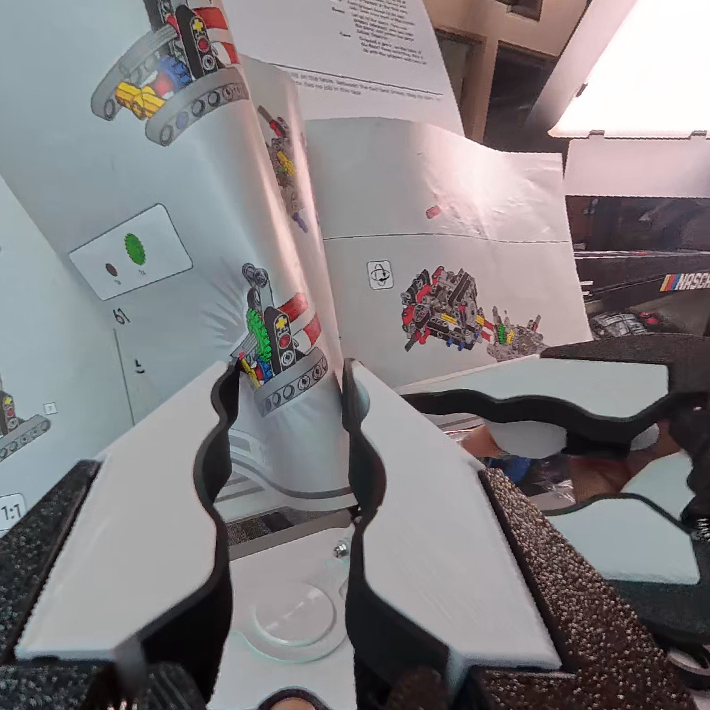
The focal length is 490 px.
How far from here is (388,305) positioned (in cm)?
29.5

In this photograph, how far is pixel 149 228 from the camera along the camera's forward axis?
13.7 centimetres

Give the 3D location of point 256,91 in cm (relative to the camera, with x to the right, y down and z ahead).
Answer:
(-5.0, -12.5, 24.7)

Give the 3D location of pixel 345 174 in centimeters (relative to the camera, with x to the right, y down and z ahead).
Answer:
(-0.9, -10.1, 29.4)

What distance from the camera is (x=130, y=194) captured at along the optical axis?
0.441 ft

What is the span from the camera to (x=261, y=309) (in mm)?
132

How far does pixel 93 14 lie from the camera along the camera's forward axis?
121 millimetres

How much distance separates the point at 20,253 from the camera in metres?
0.19

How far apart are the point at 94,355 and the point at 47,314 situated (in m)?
0.02

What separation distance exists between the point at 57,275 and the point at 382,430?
0.16 metres

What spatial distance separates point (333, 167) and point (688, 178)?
1.506 ft

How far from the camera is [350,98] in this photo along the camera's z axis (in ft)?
1.09

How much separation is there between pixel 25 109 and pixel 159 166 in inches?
1.72

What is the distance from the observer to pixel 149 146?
5.05 inches

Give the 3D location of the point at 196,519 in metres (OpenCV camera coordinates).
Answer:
(-0.027, 0.028, 0.076)

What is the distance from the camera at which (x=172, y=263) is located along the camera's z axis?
0.459 feet
